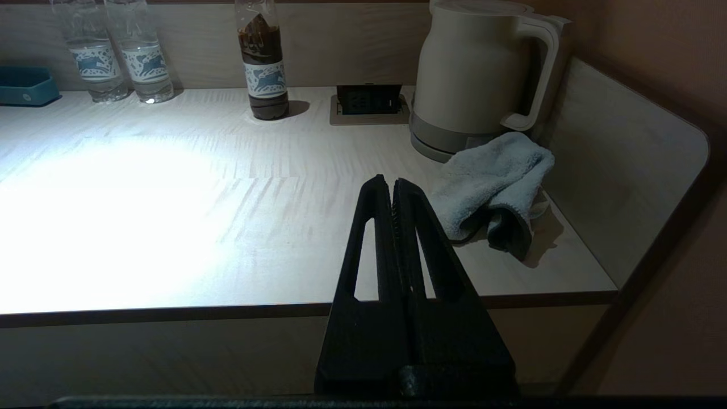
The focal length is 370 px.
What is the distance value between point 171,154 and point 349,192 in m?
0.274

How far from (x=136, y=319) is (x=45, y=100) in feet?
1.912

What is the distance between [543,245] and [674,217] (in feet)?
0.399

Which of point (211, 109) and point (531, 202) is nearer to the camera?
point (531, 202)

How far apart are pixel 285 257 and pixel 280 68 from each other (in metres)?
0.345

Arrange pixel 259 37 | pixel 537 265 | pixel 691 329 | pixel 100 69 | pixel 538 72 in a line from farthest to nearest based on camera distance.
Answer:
pixel 100 69
pixel 259 37
pixel 538 72
pixel 537 265
pixel 691 329

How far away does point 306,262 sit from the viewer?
36.4cm

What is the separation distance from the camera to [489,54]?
0.416 m

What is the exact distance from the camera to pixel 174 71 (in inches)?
27.63

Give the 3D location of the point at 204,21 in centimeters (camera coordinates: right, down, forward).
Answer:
(-28.5, -33.1, 65.3)

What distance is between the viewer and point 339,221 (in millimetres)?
413

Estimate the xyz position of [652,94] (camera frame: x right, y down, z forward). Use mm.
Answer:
(241, -93, 302)

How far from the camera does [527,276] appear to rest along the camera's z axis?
350 mm

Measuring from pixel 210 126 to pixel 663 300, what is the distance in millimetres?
620

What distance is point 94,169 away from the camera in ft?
1.609

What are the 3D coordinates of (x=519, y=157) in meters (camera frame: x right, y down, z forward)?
(0.157, -0.049, 0.369)

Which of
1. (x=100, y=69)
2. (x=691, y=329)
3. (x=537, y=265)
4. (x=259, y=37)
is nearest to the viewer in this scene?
(x=691, y=329)

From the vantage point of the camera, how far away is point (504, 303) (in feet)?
1.099

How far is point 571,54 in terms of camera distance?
0.388 metres

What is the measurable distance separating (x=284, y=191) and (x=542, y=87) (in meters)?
0.321

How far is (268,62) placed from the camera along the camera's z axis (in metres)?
0.560

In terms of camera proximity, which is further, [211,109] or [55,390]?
[211,109]

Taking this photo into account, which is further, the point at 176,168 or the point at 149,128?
the point at 149,128
